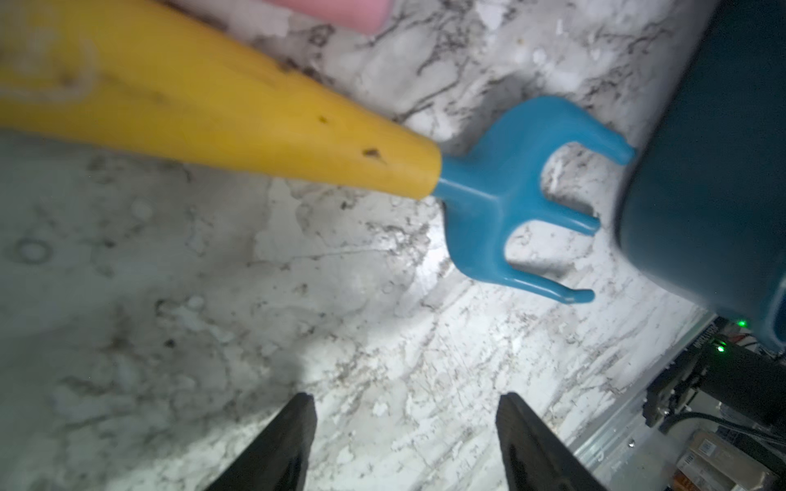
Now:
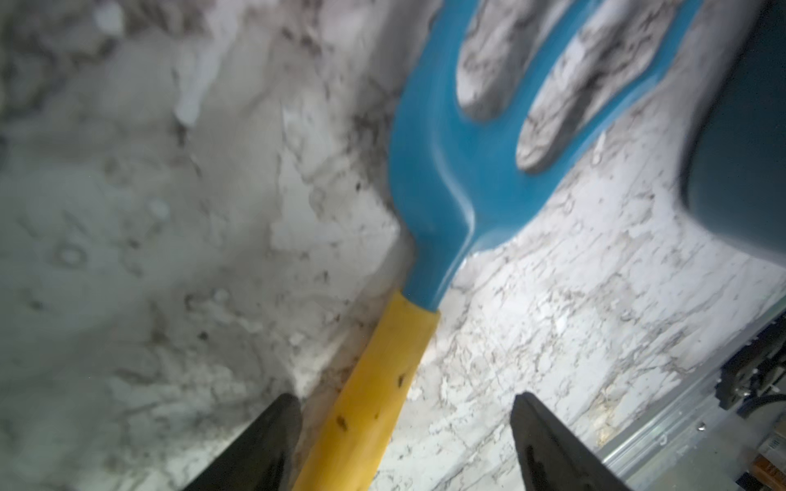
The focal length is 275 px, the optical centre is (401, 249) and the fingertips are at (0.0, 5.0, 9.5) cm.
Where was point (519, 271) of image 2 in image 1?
[482, 293]
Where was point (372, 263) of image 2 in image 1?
[350, 278]
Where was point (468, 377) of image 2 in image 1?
[432, 393]
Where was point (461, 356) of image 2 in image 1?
[427, 372]
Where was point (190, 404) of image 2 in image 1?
[144, 417]
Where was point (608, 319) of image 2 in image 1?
[556, 341]
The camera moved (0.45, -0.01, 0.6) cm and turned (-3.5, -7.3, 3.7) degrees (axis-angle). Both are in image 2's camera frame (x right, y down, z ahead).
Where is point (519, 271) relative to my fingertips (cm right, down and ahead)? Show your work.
Same point in image 1: (482, 293)
Lens distortion: small
Without the rotation = (482, 293) rotated by (3.5, 7.3, -3.7) degrees = (523, 271)
Disparity in x = 523 - 519 = 4 px, too small to triangulate
Depth ≈ 11.1 cm
Right of the camera = (x - centre x) · depth / focal length = (519 - 401) · 11.1 / 275 = 4.8 cm
Down from the camera = (y - centre y) · depth / focal length = (271 - 249) · 11.1 / 275 = 0.9 cm
Offset = (right, down, depth) - fingertips = (4.8, 0.9, 11.1) - (0.0, 5.0, 9.5) = (4.8, -4.1, 1.6) cm
Between the fingers? no
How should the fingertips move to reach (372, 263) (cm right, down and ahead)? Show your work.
Same point in image 1: (350, 278)
Lens distortion: small
Without the rotation = (350, 278) rotated by (3.5, 7.3, -3.7) degrees = (387, 263)
Disparity in x = 387 - 372 = 15 px
Pixels from centre = 387 - 401 = -14 px
Depth = (focal length · move right - pixels from centre · move ahead) / disparity = (275 · 0.45 - (-14) · 0.6) / 15 = (123.75 - (-8.4)) / 15 = 132.15 / 15 = 8.8 cm
Right of the camera = (x - centre x) · depth / focal length = (372 - 401) · 8.8 / 275 = -0.9 cm
Down from the camera = (y - centre y) · depth / focal length = (263 - 249) · 8.8 / 275 = 0.4 cm
Offset = (right, down, depth) - fingertips = (-0.9, 0.4, 8.8) - (0.0, 5.0, 9.5) = (-0.9, -4.6, -0.7) cm
Between the fingers? no
